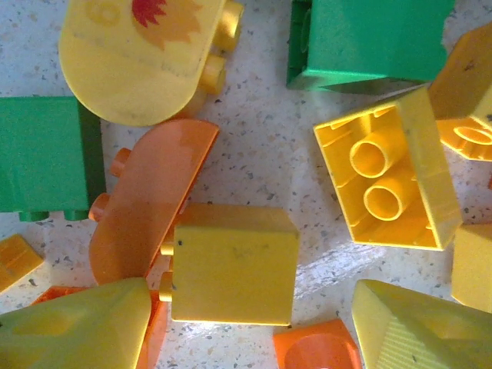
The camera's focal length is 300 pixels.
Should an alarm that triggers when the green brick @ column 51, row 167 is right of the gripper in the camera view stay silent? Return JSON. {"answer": "yes"}
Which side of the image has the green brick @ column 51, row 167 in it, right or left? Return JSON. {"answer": "left"}
